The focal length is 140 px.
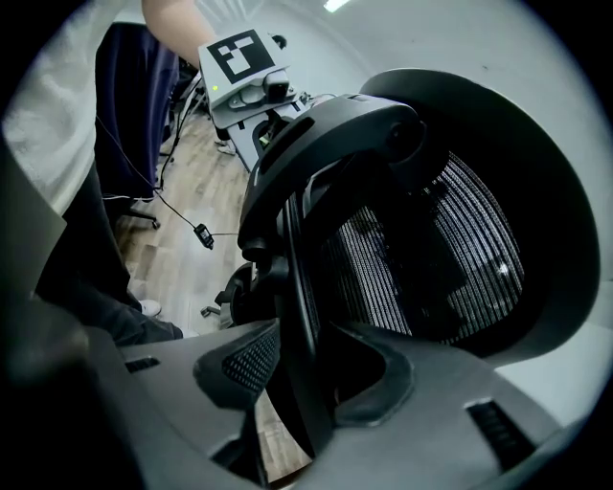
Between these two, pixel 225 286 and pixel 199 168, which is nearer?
pixel 225 286

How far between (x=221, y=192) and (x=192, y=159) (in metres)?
0.624

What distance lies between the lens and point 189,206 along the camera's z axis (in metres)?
1.032

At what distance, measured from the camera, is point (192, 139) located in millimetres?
1384

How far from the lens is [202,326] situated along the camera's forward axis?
717mm

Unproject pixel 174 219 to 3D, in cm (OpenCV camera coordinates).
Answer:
(-104.3, -20.2, 90.0)

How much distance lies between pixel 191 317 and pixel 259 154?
3.357 ft

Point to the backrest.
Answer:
[421, 250]

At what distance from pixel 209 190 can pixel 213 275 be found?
2.877 feet

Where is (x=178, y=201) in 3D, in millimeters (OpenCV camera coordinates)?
(-1108, -378, 979)

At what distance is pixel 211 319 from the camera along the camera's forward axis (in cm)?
77.3

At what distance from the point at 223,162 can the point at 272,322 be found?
2132mm

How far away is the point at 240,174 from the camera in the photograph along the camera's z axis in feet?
5.444

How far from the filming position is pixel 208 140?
61.98 inches

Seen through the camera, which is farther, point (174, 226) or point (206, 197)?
point (206, 197)

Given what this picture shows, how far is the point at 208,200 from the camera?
1.185 m

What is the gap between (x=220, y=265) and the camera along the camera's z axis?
0.996 m
